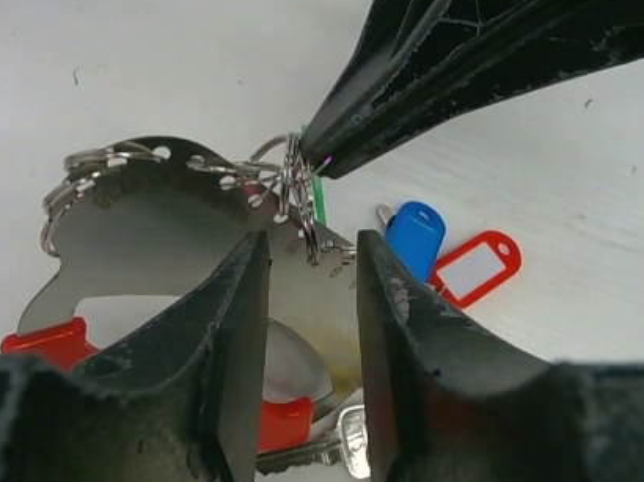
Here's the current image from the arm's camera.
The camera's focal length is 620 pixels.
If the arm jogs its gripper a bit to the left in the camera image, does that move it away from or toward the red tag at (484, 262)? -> away from
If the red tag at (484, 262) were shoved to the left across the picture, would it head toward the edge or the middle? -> the middle
